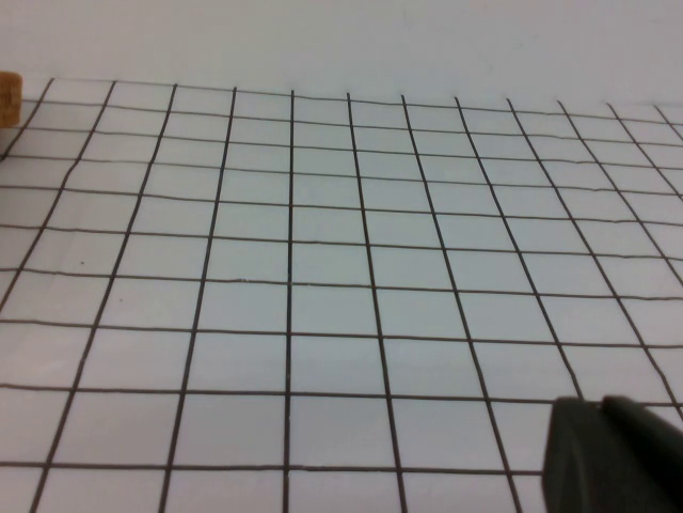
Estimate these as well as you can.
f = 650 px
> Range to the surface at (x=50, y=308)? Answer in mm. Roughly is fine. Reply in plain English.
Somewhere near 358 mm.
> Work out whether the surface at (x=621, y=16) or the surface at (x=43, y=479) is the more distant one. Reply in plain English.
The more distant is the surface at (x=621, y=16).
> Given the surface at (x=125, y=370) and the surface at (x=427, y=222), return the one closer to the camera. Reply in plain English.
Should be the surface at (x=125, y=370).
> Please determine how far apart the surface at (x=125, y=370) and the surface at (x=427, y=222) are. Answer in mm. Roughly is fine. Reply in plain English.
Best guess: 241 mm.
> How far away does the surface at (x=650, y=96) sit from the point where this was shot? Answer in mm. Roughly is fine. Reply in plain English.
About 686 mm.
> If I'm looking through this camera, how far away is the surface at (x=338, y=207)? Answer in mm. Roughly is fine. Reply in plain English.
About 472 mm from the camera.
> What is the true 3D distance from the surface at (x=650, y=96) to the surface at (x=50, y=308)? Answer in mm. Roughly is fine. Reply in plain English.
620 mm or so.
